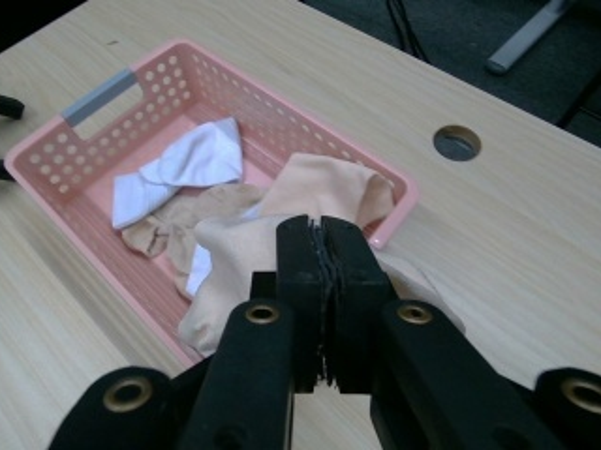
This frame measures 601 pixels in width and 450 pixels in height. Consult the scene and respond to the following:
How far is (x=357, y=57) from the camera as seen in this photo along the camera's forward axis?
19.78 inches

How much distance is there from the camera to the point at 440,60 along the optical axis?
1375mm

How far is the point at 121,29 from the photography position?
0.545m

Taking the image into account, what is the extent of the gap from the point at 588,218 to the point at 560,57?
125.0cm

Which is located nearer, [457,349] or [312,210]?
[457,349]

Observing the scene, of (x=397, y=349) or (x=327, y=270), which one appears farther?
(x=327, y=270)

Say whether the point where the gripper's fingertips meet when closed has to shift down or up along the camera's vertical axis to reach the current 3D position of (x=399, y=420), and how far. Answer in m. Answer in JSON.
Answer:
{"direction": "down", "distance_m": 0.026}

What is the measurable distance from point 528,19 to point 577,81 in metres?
0.310

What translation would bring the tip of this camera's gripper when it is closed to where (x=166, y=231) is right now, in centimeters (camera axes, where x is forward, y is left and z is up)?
(25.9, 12.7, 0.0)

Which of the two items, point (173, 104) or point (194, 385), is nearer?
point (194, 385)

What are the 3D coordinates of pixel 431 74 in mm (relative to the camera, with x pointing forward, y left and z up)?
(485, -152, 177)

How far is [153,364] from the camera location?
1.096ft

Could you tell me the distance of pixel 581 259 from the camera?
14.71 inches

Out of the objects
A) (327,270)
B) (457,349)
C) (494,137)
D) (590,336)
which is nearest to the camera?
(457,349)

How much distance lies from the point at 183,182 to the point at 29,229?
0.168 meters

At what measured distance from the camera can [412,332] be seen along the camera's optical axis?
6.7 centimetres

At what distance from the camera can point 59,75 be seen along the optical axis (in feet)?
1.661

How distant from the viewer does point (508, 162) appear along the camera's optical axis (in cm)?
42.5

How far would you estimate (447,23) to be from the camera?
57.48 inches

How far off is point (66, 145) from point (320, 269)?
0.374 meters

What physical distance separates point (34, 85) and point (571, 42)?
5.200 feet

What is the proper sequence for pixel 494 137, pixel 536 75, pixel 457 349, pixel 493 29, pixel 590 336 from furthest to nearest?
1. pixel 493 29
2. pixel 536 75
3. pixel 494 137
4. pixel 590 336
5. pixel 457 349

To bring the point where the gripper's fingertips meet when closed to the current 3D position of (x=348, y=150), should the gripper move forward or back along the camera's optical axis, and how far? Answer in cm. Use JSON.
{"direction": "forward", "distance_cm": 22.9}

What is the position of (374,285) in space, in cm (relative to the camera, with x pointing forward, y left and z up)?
(7.7, -1.4, -1.1)

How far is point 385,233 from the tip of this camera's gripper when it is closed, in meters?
0.192

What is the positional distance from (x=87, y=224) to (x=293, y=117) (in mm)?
231

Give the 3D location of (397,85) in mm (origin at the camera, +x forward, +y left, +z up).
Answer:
(479, -111, 162)
